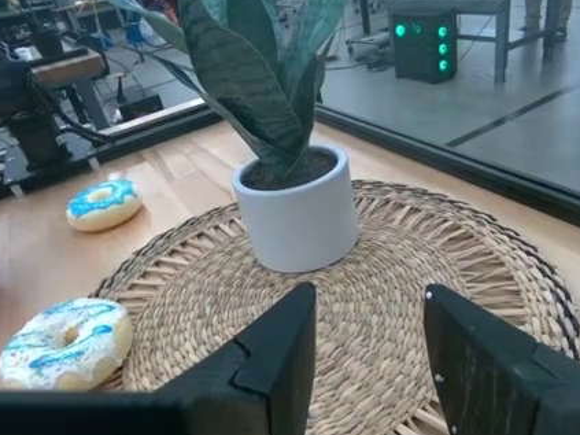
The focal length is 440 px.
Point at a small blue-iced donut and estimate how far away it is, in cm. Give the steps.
Position in the image: (107, 202)
Edge pixels: (67, 218), (137, 194)
Apparent size = √((137 - 67)² + (218 - 194)²) = 74 px
True size ≈ 7.8 cm
Distance = focal length · true size / apparent size = 440 · 7.8 / 74 = 46.4 cm
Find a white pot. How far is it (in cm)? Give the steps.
Position in the image: (299, 218)
Edge pixels: (245, 224), (353, 197)
Apparent size = √((353 - 245)² + (224 - 197)²) = 111 px
True size ≈ 9.1 cm
Distance = focal length · true size / apparent size = 440 · 9.1 / 111 = 36.1 cm
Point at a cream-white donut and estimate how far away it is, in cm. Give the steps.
Position in the image: (69, 349)
Edge pixels: (8, 343), (130, 343)
Apparent size = 130 - 8 = 122 px
True size ≈ 8.1 cm
Distance = focal length · true size / apparent size = 440 · 8.1 / 122 = 29.2 cm
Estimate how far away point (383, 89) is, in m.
3.093
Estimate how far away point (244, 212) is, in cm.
35.8
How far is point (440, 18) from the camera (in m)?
2.683
